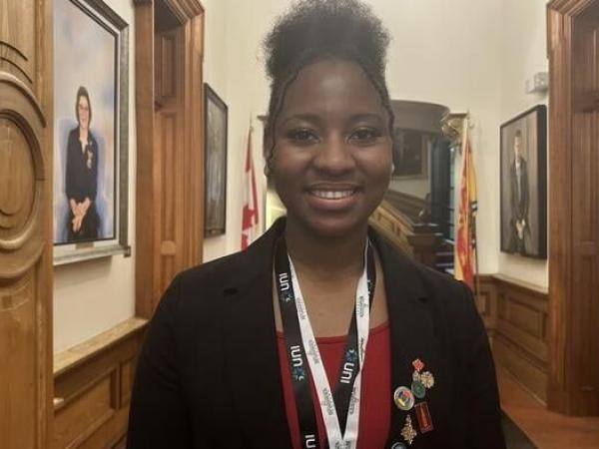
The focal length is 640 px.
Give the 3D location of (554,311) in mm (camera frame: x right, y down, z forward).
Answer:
(1999, 685, 5037)

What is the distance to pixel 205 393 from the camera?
3.36 ft

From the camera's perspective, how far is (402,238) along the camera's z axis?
835 centimetres

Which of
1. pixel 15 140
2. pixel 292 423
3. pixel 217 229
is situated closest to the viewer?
pixel 292 423

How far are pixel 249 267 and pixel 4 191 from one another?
861 mm

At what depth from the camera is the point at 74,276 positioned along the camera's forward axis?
2.70 meters

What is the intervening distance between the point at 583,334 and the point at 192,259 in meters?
3.05

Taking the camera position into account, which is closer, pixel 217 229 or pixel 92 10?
pixel 92 10

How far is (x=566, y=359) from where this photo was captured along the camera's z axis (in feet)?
16.3

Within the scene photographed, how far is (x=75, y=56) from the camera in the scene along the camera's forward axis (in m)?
2.61

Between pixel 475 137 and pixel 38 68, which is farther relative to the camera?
pixel 475 137

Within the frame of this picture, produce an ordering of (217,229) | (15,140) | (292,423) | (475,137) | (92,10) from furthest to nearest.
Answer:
(475,137), (217,229), (92,10), (15,140), (292,423)

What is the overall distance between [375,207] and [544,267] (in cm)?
474

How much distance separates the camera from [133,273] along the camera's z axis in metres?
3.59

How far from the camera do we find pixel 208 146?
5022mm

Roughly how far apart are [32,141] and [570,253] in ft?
14.1

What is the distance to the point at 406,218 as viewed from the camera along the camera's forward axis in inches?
360

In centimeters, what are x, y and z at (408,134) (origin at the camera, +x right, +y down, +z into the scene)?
(169, -139, 992)

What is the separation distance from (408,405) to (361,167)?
0.39m

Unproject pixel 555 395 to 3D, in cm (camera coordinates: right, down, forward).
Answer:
(201, 134, 504)

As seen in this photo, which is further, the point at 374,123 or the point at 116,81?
the point at 116,81

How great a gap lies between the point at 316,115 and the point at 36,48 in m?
1.14

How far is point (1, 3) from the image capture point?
1630 mm
